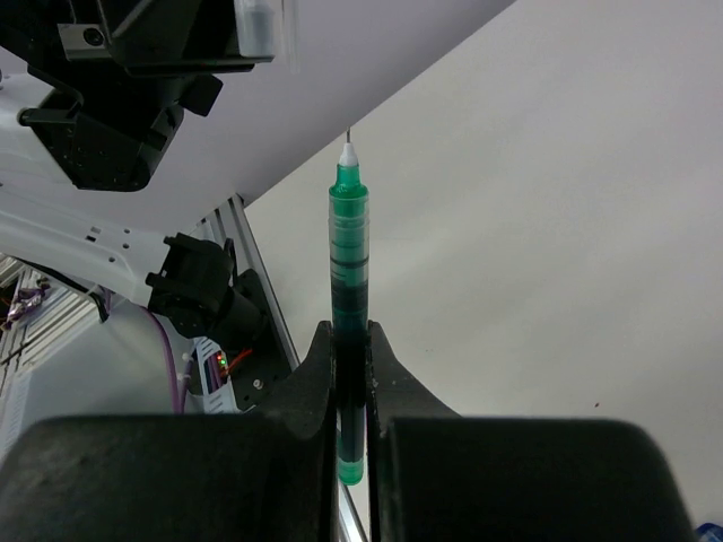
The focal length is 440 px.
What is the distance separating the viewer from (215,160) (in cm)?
72.0

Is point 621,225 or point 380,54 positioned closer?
point 621,225

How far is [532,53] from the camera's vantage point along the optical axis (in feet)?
1.940

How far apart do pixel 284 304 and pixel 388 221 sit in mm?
163

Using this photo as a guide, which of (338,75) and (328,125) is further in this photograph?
(328,125)

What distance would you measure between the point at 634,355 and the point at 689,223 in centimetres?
12.9

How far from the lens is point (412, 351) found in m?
0.424

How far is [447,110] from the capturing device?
61.1 centimetres

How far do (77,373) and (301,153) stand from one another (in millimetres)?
505

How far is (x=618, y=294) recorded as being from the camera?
36.1cm

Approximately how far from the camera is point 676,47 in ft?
1.568

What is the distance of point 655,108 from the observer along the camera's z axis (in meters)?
0.445

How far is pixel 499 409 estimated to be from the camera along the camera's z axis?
0.355m

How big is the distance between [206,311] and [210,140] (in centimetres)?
36.4

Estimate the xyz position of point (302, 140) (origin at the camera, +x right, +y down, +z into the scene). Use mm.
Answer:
(-98, -225, 754)

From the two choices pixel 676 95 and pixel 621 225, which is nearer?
pixel 621 225

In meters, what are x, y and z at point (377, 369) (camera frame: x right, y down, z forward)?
(0.004, 0.022, 0.101)

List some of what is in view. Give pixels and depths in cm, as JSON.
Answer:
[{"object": "green pen", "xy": [349, 260], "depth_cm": 10.7}]
